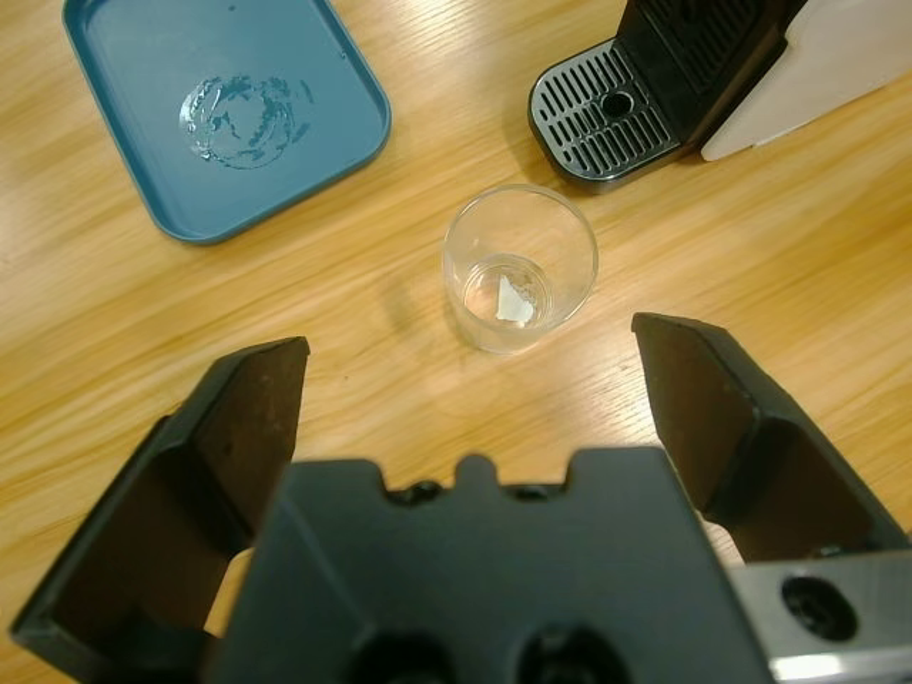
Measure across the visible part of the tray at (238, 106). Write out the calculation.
Physical size ≈ 17.1 cm
Opposite edges: (113, 136), (343, 26)
Apparent size = sqrt((343 - 113)^2 + (136 - 26)^2) = 255 px
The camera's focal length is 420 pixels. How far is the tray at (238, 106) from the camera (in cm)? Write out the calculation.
Distance from the camera = focal length * physical size / apparent size = 420 * 17.1 / 255 = 28.2 cm
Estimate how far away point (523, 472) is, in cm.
26.4
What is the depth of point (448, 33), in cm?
29.5
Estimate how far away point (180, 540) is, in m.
0.074
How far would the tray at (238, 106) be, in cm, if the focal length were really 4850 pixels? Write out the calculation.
Distance from the camera = focal length * physical size / apparent size = 4850 * 17.1 / 255 = 325.2 cm
